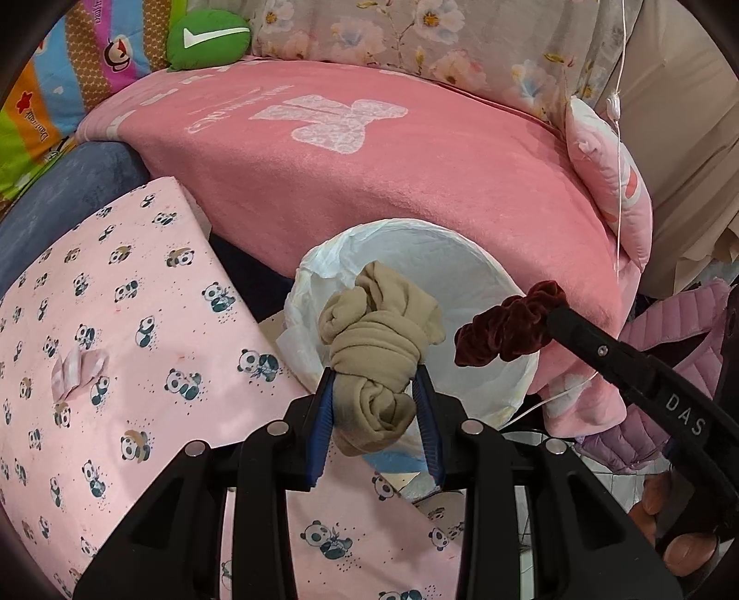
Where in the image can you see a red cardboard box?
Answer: No red cardboard box in view
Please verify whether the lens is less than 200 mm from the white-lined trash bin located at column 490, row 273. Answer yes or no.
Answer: No
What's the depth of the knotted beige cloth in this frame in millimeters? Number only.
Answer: 113
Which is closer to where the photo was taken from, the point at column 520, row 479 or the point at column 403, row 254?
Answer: point at column 520, row 479
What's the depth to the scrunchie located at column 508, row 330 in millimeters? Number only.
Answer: 137
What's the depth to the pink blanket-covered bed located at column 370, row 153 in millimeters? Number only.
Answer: 347
